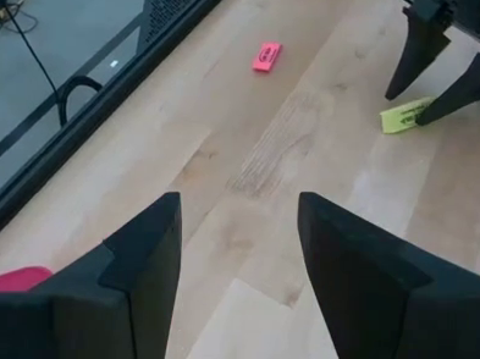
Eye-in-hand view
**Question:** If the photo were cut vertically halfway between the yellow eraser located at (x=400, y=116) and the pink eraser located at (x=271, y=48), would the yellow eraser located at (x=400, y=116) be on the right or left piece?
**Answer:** right

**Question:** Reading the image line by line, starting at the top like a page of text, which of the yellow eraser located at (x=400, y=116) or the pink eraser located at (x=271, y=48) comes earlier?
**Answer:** the pink eraser

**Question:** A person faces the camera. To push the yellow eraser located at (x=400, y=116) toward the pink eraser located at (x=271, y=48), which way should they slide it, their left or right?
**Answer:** right

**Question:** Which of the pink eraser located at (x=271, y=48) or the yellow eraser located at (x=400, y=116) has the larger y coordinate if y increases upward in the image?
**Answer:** the pink eraser

